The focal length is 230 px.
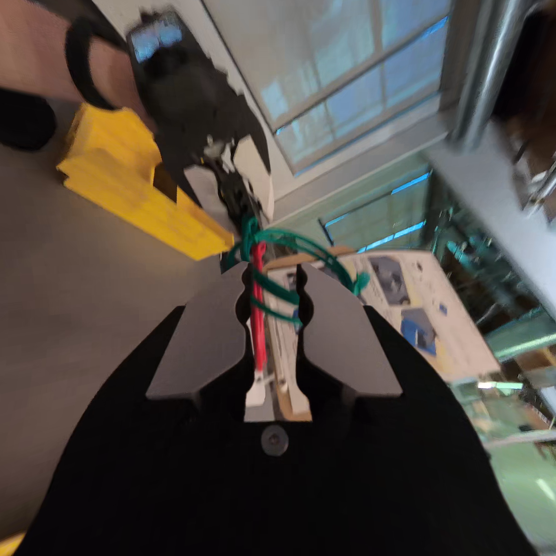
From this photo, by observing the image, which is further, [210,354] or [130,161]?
[130,161]

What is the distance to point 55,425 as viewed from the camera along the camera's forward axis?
237 millimetres

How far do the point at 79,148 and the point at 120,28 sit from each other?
107.22 inches

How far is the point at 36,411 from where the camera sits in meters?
0.229

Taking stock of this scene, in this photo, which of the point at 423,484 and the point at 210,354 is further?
the point at 210,354

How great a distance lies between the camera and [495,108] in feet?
9.227

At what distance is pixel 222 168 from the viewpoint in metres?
0.286

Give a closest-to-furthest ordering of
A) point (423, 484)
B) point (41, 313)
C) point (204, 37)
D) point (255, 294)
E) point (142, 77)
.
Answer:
point (423, 484) → point (142, 77) → point (255, 294) → point (41, 313) → point (204, 37)

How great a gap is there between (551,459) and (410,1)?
5.696 m

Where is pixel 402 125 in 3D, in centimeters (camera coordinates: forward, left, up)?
(311.7, -166.2, 203.3)

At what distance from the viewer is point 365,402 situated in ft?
0.202

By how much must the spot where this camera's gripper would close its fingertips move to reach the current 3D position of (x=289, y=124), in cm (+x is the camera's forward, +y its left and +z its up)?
(275.6, -14.4, 190.0)

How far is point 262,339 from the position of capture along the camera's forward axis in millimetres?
229

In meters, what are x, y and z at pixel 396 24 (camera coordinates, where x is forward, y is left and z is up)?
(2.297, -1.162, 2.497)

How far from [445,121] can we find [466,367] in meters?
3.740

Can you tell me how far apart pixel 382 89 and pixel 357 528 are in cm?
375.8

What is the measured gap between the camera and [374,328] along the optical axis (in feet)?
0.275

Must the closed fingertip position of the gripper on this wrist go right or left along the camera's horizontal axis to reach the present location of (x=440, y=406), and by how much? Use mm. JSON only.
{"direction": "right", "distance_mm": 44}

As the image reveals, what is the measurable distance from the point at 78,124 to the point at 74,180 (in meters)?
0.087

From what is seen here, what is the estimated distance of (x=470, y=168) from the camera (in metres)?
2.733

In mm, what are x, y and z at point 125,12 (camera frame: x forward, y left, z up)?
(1858, 1216, 2116)

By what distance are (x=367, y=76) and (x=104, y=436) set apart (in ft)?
11.854

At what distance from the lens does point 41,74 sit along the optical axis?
229mm

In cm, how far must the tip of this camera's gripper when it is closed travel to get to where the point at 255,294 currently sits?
4.8

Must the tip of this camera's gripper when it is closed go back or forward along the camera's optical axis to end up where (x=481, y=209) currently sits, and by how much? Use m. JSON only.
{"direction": "forward", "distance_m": 2.378}

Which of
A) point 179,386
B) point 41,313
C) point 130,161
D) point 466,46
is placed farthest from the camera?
point 466,46

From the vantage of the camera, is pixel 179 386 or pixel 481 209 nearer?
pixel 179 386
